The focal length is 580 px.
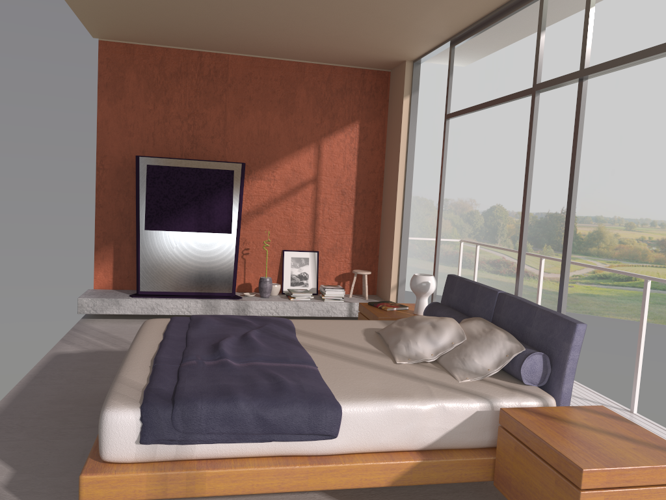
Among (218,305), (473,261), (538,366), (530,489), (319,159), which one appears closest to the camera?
(530,489)

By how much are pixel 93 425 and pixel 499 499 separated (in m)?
2.47

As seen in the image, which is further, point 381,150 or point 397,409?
point 381,150

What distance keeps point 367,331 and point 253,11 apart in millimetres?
3127

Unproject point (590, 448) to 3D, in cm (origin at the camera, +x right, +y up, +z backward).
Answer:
(104, -80, -234)

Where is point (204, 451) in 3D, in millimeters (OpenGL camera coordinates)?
(-572, -896, -2568)

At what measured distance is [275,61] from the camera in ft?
23.0

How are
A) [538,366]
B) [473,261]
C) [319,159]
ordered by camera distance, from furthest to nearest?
1. [473,261]
2. [319,159]
3. [538,366]

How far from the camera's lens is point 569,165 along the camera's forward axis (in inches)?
852

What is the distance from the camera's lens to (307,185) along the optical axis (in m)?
7.25

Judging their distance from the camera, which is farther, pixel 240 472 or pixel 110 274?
pixel 110 274

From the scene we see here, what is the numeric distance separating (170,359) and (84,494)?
874mm

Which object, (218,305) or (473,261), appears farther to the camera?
(473,261)

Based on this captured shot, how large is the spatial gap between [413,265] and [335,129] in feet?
58.8

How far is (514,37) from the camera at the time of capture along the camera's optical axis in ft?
18.4

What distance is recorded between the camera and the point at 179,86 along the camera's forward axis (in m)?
6.81

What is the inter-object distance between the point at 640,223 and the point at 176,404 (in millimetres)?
21665

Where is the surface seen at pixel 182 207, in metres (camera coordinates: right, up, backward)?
(-1.71, 0.48, -6.54)

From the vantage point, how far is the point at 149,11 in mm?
5441

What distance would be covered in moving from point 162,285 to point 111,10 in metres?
2.88

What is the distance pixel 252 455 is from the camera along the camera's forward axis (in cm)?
263

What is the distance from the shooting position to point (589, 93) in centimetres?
2120

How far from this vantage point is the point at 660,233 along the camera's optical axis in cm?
2042
